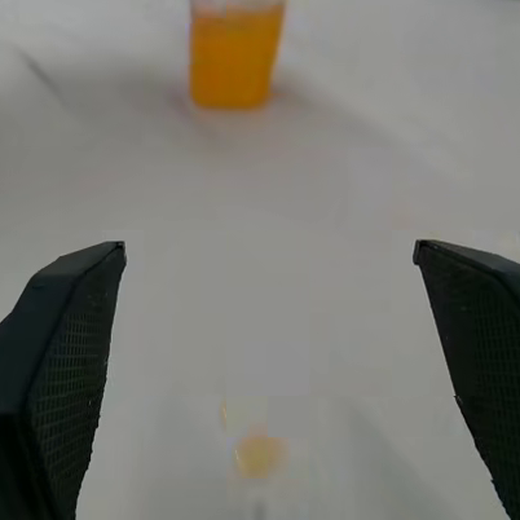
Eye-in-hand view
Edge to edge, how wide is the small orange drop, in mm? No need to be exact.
18 millimetres
